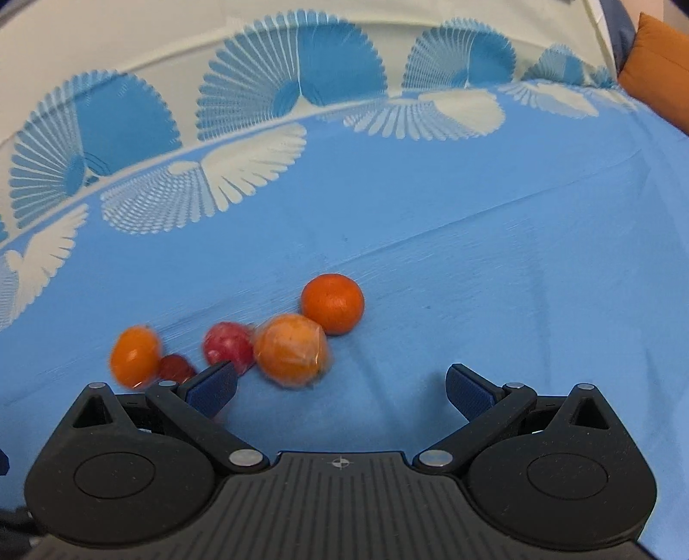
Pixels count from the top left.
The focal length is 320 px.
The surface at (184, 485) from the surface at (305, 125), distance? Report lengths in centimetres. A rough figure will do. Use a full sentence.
The distance of the surface at (184, 485) from the surface at (305, 125) is about 40 cm.
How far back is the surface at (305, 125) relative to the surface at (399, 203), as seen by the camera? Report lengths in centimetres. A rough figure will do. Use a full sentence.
Measured from the camera, the surface at (305, 125) sits behind the surface at (399, 203) by 11 cm.
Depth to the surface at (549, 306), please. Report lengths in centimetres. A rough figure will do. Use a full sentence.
The camera is separated from the surface at (549, 306) by 18 cm.
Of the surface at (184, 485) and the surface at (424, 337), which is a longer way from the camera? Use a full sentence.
Depth comparison of the surface at (184, 485) and the surface at (424, 337): the farther is the surface at (424, 337).
